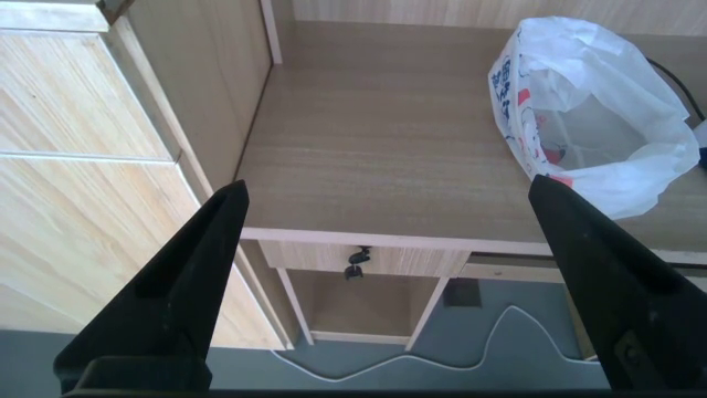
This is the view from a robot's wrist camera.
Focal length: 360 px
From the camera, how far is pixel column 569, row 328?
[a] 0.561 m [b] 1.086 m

b

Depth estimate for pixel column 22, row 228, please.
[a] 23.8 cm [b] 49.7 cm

b

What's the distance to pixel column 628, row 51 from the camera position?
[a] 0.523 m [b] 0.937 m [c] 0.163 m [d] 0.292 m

a

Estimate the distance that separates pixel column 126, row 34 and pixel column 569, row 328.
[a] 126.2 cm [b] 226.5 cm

a

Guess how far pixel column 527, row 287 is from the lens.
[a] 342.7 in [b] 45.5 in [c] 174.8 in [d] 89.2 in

b

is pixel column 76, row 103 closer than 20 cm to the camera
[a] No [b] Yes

a

